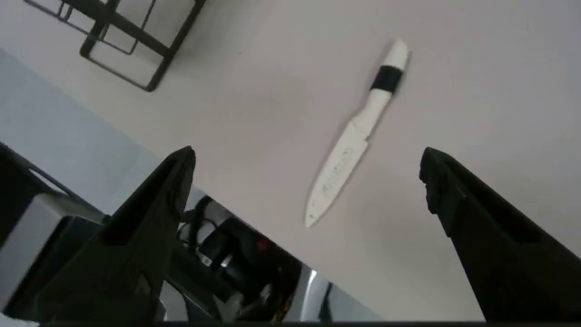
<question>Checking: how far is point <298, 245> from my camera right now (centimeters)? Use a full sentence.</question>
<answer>Point <298, 245> lies at roughly 28.4 cm from the camera.</answer>
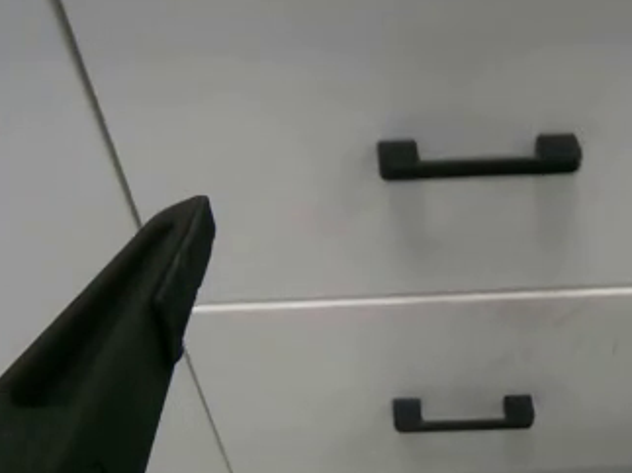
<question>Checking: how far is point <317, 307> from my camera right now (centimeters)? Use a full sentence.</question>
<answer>Point <317, 307> lies at roughly 40.5 cm from the camera.</answer>
